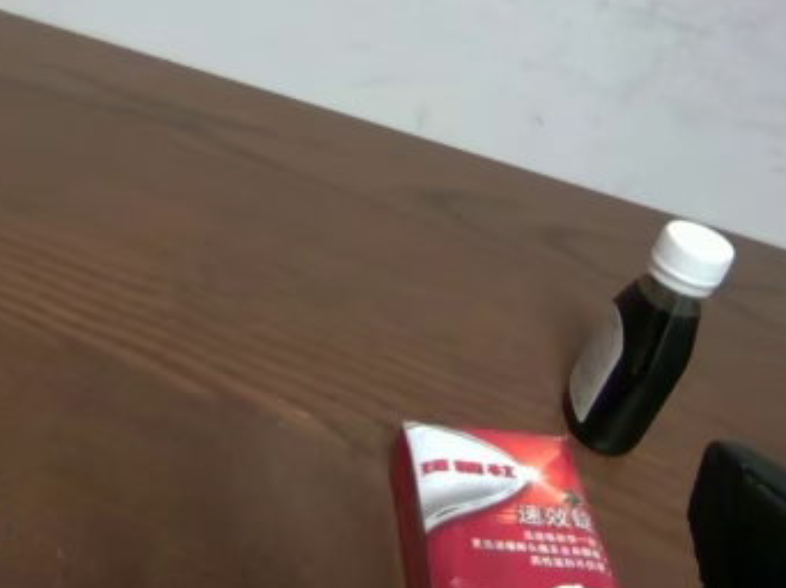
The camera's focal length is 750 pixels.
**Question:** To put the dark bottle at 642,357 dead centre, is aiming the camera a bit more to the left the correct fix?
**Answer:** No

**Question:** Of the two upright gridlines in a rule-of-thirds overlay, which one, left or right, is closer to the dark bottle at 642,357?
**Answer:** Right

